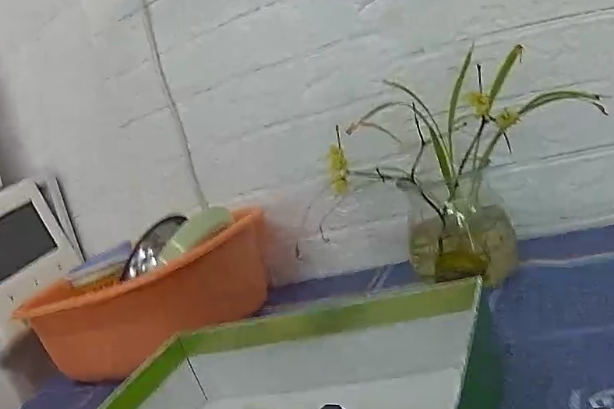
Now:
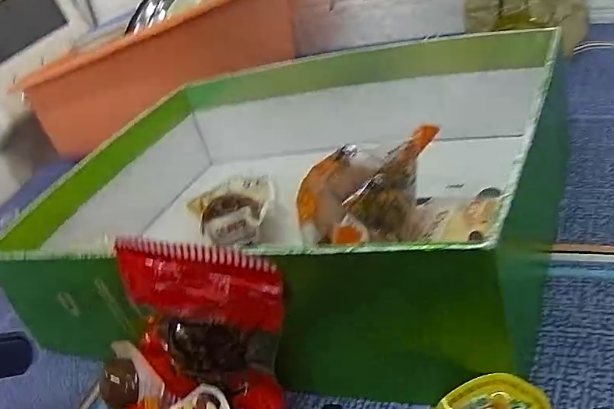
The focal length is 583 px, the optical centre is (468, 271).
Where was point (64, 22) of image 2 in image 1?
[53, 246]
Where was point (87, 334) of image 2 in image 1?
out of view
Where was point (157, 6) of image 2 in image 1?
[147, 252]
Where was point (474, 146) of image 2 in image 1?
[423, 379]
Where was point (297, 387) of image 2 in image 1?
out of view
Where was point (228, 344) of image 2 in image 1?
out of view
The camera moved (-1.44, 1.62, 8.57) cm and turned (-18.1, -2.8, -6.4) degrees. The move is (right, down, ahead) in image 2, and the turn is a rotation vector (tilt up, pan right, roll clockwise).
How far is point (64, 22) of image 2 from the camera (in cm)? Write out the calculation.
Match in image 1: (53, 246)
Lens distortion: too large to triangulate
Depth by eye ≈ 64.4 cm
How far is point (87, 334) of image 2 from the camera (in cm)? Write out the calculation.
Match in image 1: out of view, so can't triangulate
Depth by eye ≈ 23.7 cm
